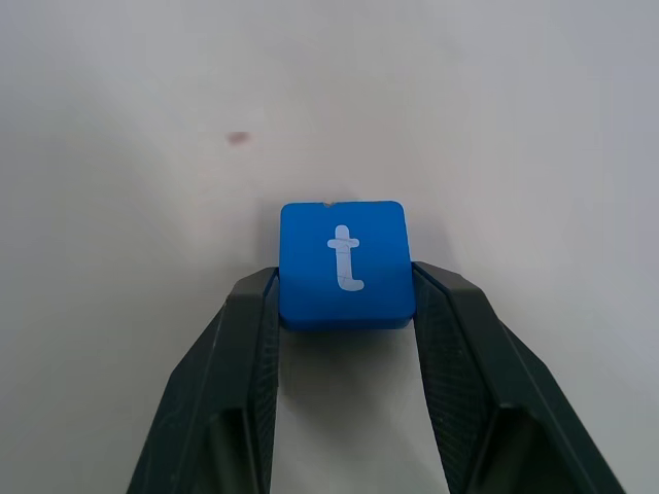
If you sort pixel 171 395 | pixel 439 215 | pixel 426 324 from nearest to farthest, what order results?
pixel 171 395 → pixel 426 324 → pixel 439 215

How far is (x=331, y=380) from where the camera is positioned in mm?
102

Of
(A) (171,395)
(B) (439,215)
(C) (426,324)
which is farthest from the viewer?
(B) (439,215)

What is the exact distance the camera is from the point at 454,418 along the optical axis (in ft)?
0.23

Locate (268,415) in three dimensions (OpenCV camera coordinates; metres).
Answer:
(-0.010, 0.030, 0.072)

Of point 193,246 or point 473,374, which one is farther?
point 193,246

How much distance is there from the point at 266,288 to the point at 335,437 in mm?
40

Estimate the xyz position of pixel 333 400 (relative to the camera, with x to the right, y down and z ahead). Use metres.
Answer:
(0.002, 0.038, 0.099)

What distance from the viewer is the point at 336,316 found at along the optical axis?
90mm

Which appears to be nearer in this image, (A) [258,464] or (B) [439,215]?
(A) [258,464]

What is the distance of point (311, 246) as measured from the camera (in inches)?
3.89

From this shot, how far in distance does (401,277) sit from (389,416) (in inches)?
1.31

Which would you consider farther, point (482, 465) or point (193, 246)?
point (193, 246)

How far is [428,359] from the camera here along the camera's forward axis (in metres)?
0.08

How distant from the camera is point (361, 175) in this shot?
12.5 centimetres

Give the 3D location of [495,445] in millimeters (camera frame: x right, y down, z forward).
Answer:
(26, 30, 60)

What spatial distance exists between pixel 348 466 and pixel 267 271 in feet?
0.15

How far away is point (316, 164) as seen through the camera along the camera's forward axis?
0.13m

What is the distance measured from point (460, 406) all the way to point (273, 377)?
35mm

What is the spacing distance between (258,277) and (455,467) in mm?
53

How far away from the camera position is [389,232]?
10.1cm

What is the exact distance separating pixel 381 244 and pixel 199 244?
5.1 cm

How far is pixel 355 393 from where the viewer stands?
100 millimetres
